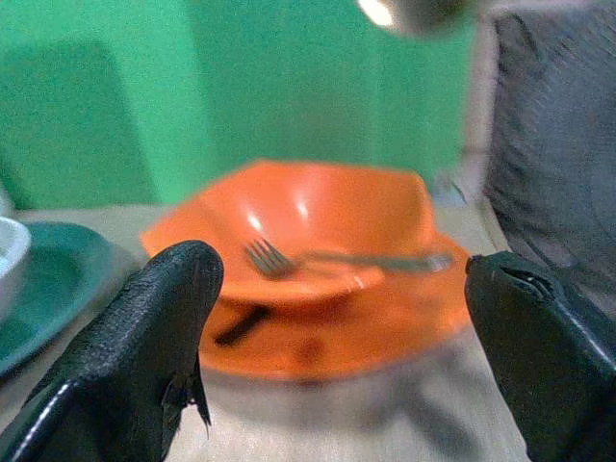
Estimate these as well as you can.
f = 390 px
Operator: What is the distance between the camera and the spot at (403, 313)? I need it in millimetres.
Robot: 221 mm or so.
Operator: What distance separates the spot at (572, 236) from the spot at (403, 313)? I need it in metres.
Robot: Approximately 0.449 m.
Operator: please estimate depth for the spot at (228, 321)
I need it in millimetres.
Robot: Its depth is about 231 mm.
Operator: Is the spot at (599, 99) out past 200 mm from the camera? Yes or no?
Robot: yes
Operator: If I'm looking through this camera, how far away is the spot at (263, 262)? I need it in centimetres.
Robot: The depth is 29.0 cm.
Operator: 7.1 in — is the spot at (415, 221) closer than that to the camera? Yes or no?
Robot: no
